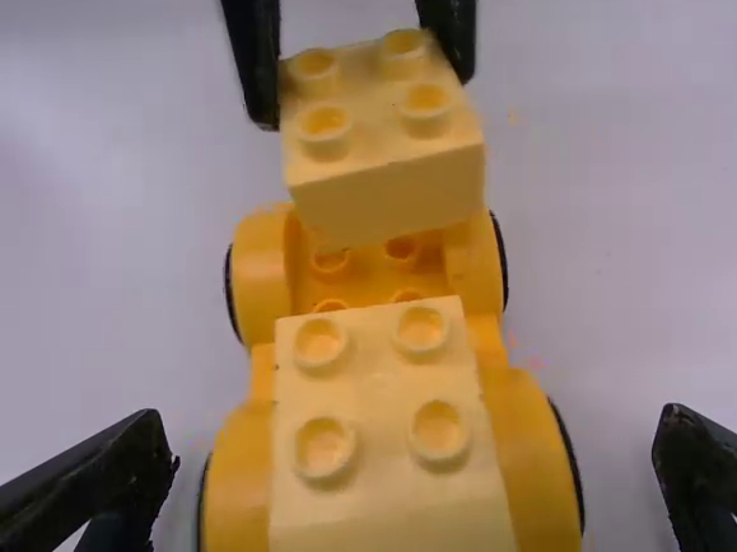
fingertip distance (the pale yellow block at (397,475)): 2.7 cm
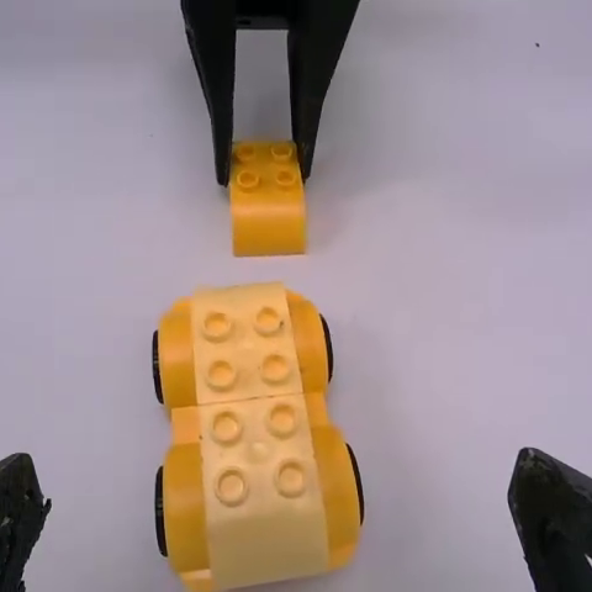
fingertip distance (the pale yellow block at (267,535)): 4.8 cm
